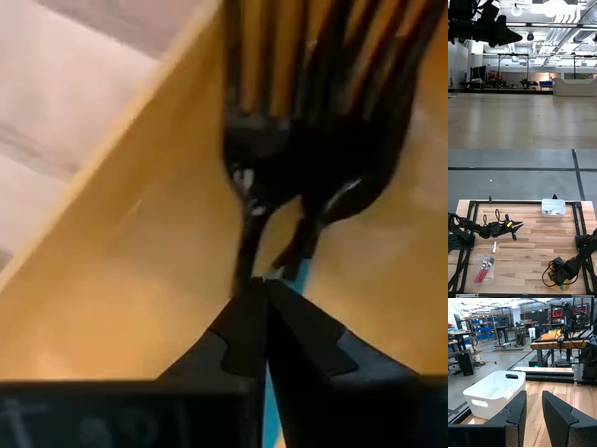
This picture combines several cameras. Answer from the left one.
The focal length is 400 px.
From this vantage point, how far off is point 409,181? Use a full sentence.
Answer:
The depth of point 409,181 is 5.3 inches.
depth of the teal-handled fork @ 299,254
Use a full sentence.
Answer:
The camera is separated from the teal-handled fork @ 299,254 by 5.5 inches.
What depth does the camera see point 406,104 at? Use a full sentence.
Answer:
Measured from the camera, point 406,104 is 4.7 inches away.
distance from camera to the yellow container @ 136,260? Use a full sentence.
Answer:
Looking through the camera, the yellow container @ 136,260 is about 6.1 inches away.
